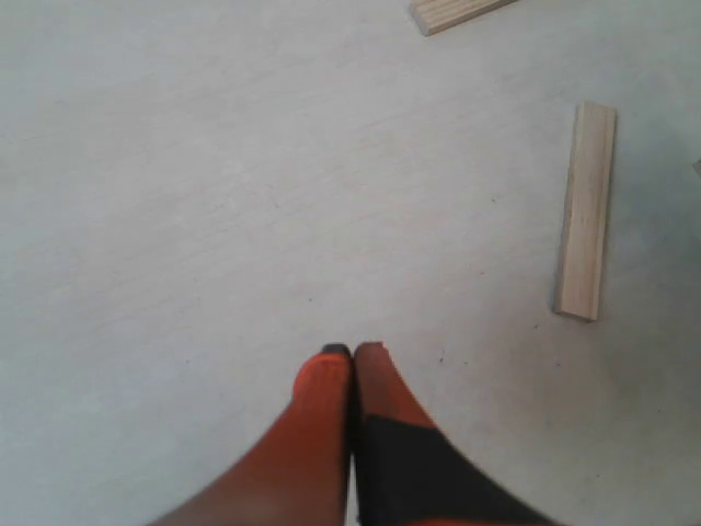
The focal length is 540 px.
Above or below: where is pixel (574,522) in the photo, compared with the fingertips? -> Below
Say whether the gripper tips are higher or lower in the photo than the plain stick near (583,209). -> Lower
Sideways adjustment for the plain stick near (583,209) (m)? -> 0.104 m right
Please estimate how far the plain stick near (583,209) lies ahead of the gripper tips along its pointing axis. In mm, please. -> Around 133 mm
